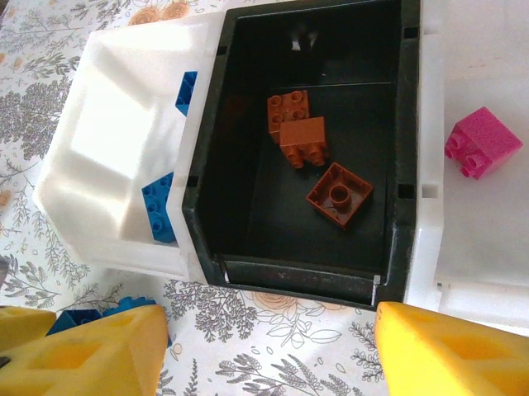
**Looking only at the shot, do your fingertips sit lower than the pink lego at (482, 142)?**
Yes.

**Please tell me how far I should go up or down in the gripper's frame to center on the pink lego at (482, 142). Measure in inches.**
The gripper's vertical error to the pink lego at (482, 142), expressed in its own frame, is 0.9 inches up.

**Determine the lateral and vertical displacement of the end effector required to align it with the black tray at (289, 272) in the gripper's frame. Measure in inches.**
Aligning the claw with the black tray at (289, 272) in the gripper's frame takes 0.5 inches to the right and 1.9 inches down.

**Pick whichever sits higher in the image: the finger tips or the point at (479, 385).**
In the image, the finger tips appear higher than the point at (479, 385).

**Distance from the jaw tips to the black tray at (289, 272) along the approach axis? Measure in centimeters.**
8.3 centimeters in the pointing direction.

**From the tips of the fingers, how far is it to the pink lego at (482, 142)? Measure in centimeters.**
Distance is 16.9 centimeters.

